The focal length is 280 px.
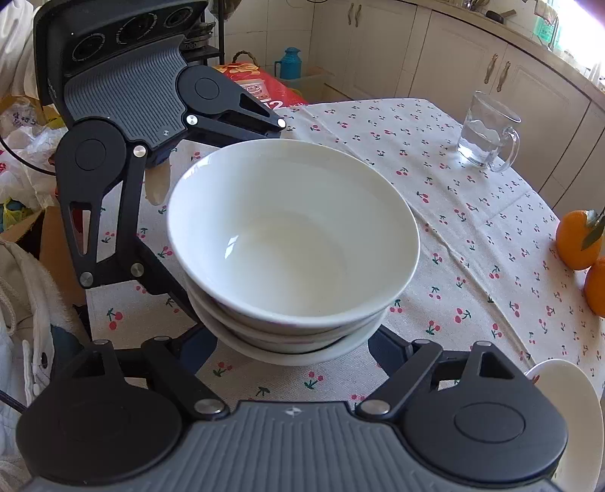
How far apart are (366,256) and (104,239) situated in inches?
8.43

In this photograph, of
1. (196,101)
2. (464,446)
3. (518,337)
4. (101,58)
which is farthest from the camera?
(518,337)

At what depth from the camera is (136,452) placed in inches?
1.51

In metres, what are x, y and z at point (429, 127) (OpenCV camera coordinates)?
(0.220, -0.213, 0.379)

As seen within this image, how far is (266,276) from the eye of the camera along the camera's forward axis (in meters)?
0.136

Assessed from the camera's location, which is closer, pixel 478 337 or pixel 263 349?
pixel 263 349

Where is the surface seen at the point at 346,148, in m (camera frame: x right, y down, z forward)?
(0.064, -0.131, 0.309)

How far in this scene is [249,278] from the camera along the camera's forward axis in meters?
0.133

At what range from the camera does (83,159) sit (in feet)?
0.353

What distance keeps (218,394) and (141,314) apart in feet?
0.258

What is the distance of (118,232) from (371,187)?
0.418 feet

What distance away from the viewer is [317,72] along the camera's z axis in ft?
4.972

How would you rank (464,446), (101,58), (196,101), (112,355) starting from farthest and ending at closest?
1. (196,101)
2. (101,58)
3. (112,355)
4. (464,446)

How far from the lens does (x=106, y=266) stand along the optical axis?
0.119 m

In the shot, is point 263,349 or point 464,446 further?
point 263,349

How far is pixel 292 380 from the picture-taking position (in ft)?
0.532

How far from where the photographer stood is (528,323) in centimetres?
19.5

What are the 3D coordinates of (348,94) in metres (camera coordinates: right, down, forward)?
(0.333, -0.987, 1.455)

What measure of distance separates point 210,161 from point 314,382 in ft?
0.452

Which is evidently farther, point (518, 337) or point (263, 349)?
point (518, 337)

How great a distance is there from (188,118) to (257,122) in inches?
2.09

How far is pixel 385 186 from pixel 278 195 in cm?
5.6

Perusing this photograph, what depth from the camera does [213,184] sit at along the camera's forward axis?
126 mm
